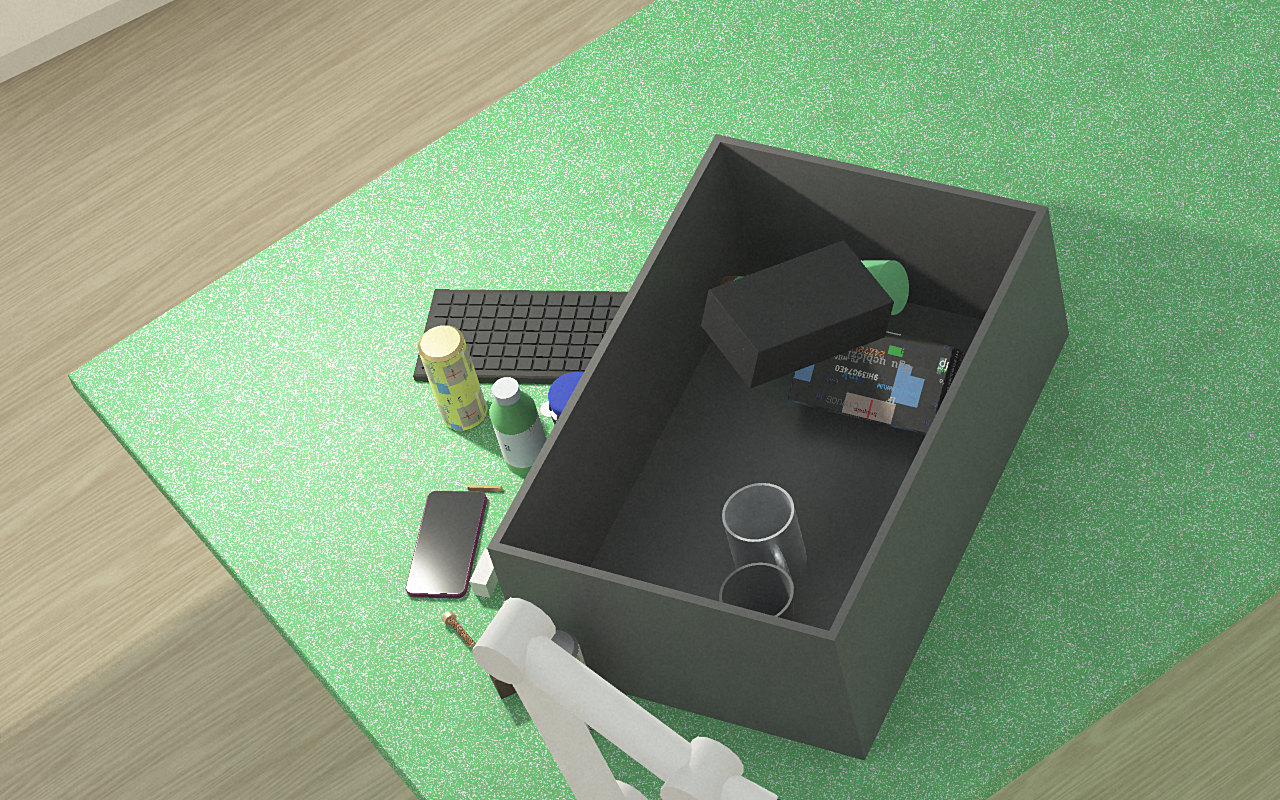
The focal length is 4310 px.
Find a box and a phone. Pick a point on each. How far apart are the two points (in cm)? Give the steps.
Box: pixel (797, 314), depth ≈ 461.5 cm
Phone: pixel (446, 544), depth ≈ 480.8 cm
Difference across the image ≈ 46.0 cm
Depth difference = 480.8 - 461.5 = 19.3 cm
Straight-line distance = √(difference across the image² + depth difference²) = √(46.0² + 19.3²) = 49.9 cm
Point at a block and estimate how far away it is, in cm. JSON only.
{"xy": [484, 577], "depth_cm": 474.8}
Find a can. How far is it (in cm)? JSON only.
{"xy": [452, 377], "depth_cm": 483.7}
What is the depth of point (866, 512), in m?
4.735
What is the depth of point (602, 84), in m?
5.214
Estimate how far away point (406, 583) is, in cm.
478.6
